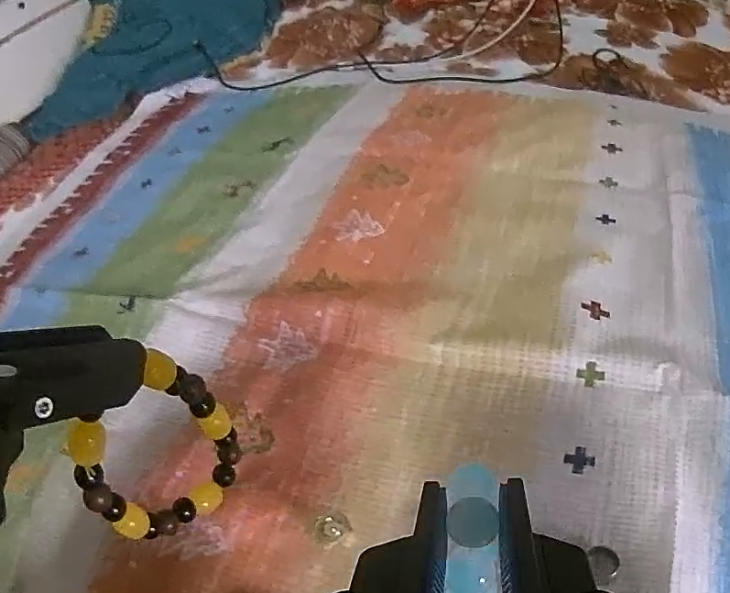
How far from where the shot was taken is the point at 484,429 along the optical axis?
0.976 ft

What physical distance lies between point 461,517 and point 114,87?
88.9cm

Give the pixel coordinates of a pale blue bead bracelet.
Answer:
[470, 576]

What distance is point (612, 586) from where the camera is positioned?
0.216m

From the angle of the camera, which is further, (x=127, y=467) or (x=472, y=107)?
(x=472, y=107)

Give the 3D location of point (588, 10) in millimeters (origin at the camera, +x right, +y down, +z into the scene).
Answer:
(313, -449, 735)

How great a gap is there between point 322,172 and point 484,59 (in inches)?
12.47

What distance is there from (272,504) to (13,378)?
207mm

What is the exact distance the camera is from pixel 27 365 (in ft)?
0.372

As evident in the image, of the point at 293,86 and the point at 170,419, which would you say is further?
the point at 293,86

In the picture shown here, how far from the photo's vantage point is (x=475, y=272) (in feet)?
1.279

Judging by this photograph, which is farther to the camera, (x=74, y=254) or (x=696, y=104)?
(x=696, y=104)

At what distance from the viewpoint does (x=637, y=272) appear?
14.38 inches

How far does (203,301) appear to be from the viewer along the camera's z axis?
408mm

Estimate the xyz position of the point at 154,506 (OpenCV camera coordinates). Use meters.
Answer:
(-0.122, 0.110, 0.283)

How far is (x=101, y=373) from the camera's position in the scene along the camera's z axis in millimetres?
136

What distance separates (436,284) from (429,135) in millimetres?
218

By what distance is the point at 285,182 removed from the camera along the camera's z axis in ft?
1.704
